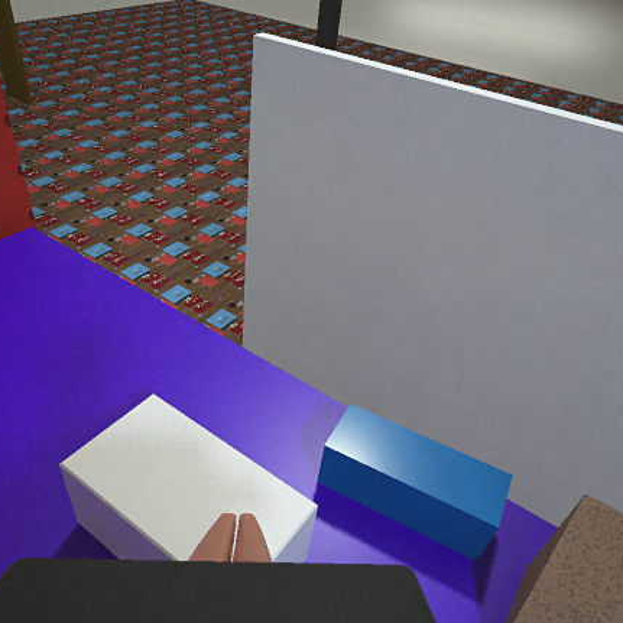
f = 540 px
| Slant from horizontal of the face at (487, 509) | 0 deg |
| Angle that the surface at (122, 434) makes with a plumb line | 90 deg |
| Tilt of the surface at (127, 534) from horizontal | 90 deg |
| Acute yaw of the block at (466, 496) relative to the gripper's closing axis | 29 deg |
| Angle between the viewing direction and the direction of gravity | 52 deg |
